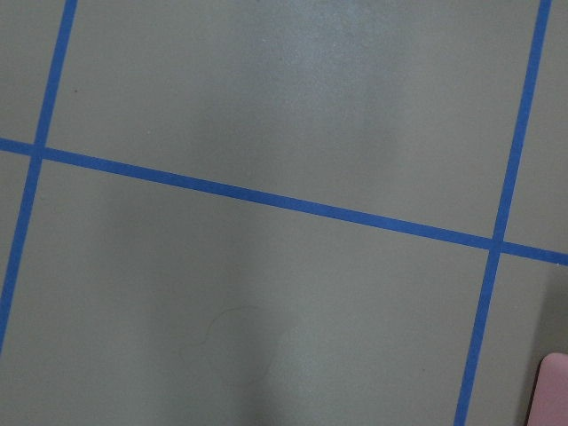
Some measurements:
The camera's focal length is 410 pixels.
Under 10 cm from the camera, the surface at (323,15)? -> no
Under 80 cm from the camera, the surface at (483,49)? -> yes
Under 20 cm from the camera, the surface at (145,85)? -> no
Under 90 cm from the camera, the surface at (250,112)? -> yes
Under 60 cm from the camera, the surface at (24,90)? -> yes
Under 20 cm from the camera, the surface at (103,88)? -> no
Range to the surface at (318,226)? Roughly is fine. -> From where the picture was taken, the surface at (318,226) is about 35 cm away.
